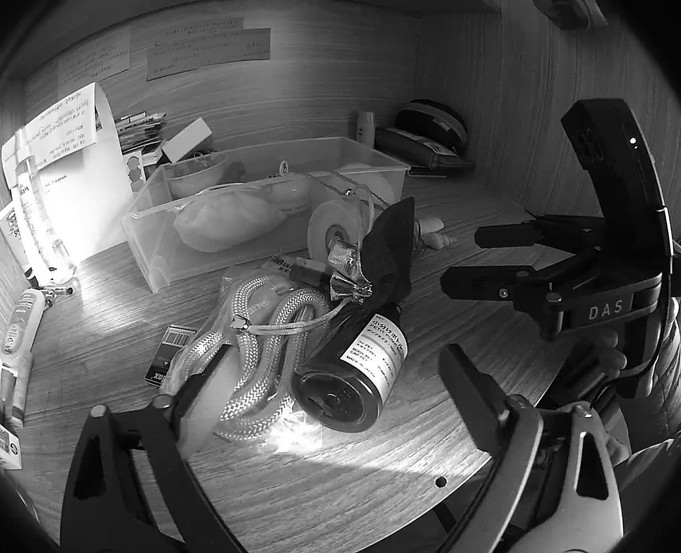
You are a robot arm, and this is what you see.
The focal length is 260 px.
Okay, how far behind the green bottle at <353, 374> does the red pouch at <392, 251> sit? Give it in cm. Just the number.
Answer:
5.2
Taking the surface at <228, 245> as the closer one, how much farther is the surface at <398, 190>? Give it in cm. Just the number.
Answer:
3.5
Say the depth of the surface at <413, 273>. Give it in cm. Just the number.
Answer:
22.1
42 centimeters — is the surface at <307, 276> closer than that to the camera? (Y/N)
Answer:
Y
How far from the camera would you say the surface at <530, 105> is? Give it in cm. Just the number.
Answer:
26.6
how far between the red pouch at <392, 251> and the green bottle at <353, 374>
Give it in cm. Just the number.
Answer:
7.7
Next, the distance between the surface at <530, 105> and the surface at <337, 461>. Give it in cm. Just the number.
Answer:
49.9
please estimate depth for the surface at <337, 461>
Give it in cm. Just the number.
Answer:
10.7
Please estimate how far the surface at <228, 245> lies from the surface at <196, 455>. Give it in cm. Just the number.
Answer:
16.5
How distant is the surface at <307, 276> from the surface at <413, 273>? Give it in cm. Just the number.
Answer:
9.7
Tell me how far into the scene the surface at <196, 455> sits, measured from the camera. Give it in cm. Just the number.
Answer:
10.0
